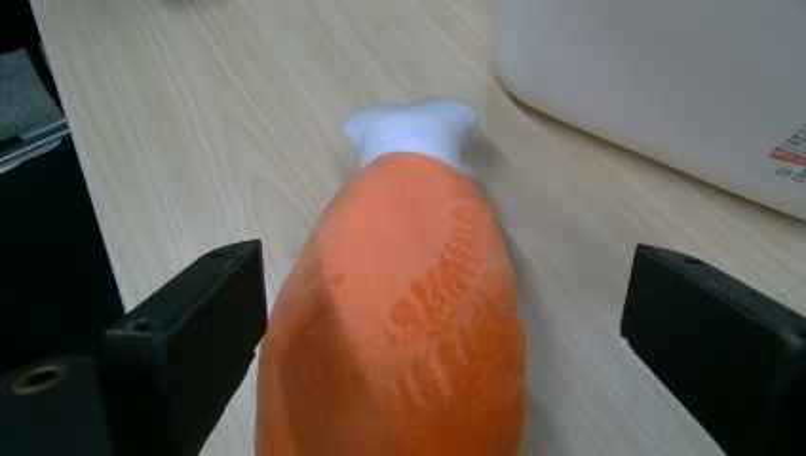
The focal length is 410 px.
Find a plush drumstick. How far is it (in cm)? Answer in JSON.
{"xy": [390, 375], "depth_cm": 9.6}
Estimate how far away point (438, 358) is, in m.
0.10
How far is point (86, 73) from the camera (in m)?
0.22
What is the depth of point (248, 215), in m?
0.18
